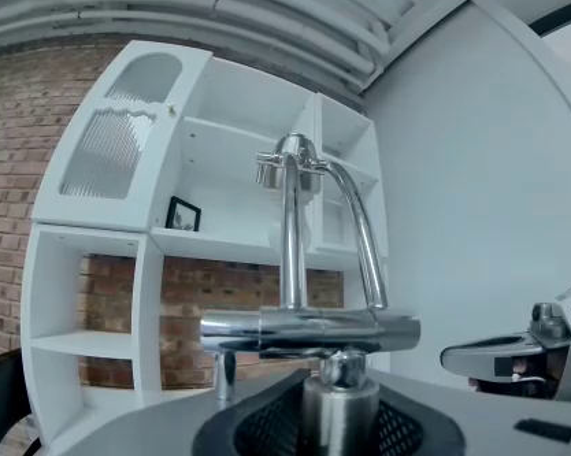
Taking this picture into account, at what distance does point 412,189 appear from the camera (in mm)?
943

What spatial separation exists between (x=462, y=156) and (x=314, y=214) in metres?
0.744

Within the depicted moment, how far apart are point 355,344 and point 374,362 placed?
685 mm

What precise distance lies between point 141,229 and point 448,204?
1.064m

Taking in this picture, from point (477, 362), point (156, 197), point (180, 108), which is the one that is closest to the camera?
point (477, 362)

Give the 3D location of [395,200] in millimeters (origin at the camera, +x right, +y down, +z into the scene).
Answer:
(597, -166, 1050)

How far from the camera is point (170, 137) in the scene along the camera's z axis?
0.479 metres

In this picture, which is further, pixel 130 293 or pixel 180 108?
pixel 130 293

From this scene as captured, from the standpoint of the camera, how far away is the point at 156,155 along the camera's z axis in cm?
45.3

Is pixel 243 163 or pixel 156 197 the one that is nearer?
pixel 156 197

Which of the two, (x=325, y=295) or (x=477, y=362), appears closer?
(x=477, y=362)

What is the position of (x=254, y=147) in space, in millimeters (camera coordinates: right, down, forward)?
(-99, -248, 632)

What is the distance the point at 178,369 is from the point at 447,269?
1.097 meters

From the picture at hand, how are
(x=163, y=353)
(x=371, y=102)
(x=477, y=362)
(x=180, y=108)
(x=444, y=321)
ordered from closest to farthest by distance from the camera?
(x=477, y=362), (x=180, y=108), (x=163, y=353), (x=444, y=321), (x=371, y=102)

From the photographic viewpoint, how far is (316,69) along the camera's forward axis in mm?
1354

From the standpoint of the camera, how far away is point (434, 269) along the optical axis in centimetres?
74.8

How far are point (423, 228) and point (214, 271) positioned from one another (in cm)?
92.6

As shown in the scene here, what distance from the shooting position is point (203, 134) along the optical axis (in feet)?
1.908

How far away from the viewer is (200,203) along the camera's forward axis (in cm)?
72.0

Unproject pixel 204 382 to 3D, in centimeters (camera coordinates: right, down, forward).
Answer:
(-30.0, 52.1, 58.6)

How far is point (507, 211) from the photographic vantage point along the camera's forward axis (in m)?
0.501

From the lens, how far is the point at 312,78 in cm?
131.9

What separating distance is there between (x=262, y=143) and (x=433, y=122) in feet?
2.951
